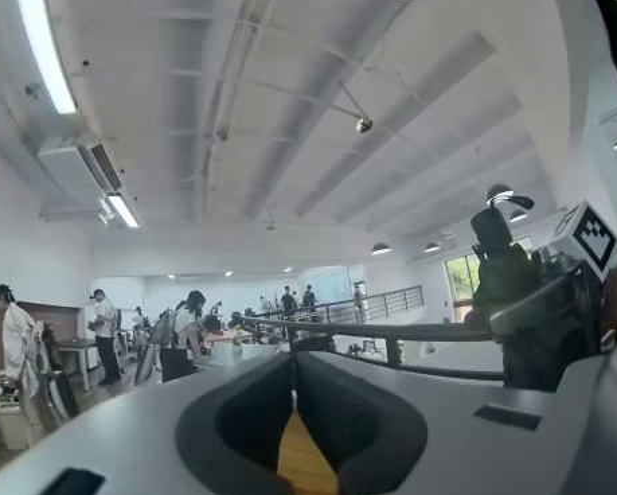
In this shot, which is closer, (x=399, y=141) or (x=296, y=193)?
(x=399, y=141)

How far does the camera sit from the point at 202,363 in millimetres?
1506

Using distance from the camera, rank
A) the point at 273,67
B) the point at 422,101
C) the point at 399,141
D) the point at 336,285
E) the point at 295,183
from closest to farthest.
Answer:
the point at 273,67, the point at 422,101, the point at 399,141, the point at 295,183, the point at 336,285

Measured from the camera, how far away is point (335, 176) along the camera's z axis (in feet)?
12.383

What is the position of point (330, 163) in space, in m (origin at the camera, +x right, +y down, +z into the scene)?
(0.391, -1.479, 3.450)

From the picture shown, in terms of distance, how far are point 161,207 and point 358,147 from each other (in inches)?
147.53

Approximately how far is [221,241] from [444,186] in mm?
5381

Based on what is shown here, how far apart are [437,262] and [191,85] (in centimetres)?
700.2

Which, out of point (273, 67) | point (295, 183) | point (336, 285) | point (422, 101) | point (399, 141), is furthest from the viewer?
point (336, 285)

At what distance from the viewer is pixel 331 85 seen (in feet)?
6.282

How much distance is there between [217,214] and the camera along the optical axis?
4.276 metres

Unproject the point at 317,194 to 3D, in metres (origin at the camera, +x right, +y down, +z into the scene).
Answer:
(0.208, -1.135, 4.278)

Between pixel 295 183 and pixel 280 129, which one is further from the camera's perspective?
pixel 295 183

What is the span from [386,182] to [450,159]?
54.78 inches

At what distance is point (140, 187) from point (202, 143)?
1.519 metres

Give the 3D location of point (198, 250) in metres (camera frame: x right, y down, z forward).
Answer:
(-2.408, 0.062, 4.063)

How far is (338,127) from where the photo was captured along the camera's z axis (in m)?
2.614

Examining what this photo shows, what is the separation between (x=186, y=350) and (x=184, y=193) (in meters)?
2.680

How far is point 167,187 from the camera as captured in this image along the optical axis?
2850 mm

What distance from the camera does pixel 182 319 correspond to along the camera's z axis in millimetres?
1698

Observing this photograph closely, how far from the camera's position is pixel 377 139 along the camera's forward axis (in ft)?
9.663

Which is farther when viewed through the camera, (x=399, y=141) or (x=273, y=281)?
(x=273, y=281)

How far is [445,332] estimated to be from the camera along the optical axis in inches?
30.58
